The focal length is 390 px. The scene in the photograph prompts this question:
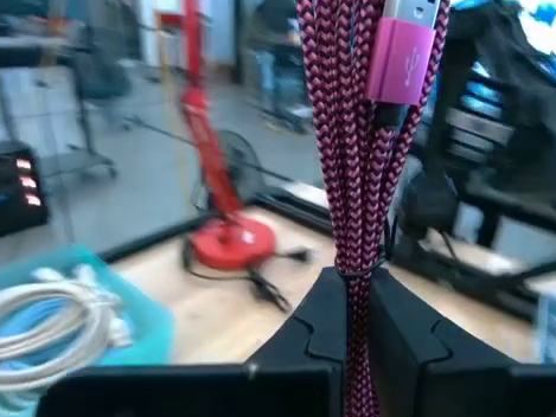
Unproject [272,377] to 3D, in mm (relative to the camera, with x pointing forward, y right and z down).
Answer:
(36, 0, 16)

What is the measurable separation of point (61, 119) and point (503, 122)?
3.978 meters

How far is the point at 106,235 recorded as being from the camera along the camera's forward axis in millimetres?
2485

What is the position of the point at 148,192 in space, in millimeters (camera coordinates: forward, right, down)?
(3075, -986, -122)

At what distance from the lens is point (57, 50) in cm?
271.5

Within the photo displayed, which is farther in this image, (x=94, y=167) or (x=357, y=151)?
(x=94, y=167)

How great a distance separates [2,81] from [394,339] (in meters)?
3.596

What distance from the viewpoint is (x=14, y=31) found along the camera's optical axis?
2.621 metres

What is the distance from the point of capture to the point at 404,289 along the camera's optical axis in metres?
0.088

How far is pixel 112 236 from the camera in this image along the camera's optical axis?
247.3 cm

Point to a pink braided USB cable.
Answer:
[347, 152]

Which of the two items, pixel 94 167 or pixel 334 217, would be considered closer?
pixel 334 217

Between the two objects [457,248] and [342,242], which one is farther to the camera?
[457,248]

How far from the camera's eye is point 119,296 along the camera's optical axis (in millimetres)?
518

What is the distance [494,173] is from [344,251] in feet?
0.544

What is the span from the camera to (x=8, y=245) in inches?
92.34

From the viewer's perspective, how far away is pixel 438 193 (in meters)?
0.598
